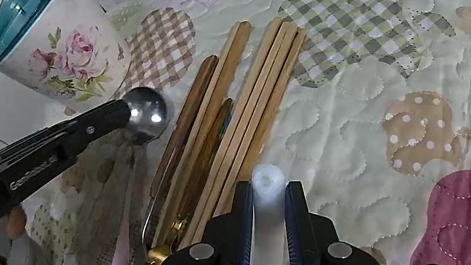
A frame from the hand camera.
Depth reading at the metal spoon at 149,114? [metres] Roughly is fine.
The distance between the lens and the metal spoon at 149,114 is 0.21 metres.
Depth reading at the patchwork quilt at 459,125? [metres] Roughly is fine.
The distance between the lens and the patchwork quilt at 459,125 is 0.15 metres.
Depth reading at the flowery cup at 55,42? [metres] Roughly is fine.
The distance between the lens and the flowery cup at 55,42 is 0.20 metres.
